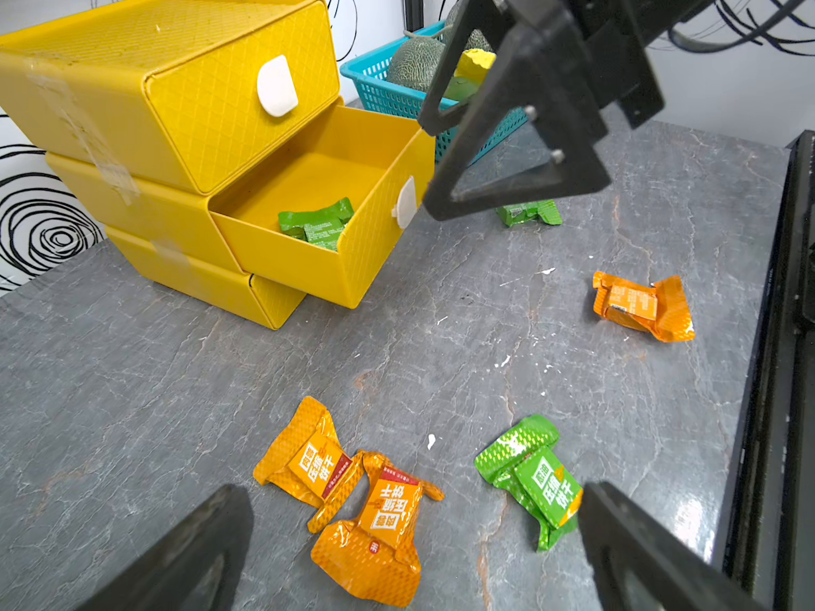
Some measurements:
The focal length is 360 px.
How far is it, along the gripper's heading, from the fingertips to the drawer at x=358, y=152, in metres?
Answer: 0.36 metres
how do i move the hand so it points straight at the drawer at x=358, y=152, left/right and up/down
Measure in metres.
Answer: 0.06 metres left, 0.04 metres up
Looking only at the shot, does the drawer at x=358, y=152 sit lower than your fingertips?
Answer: no
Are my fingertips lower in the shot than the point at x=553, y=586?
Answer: no
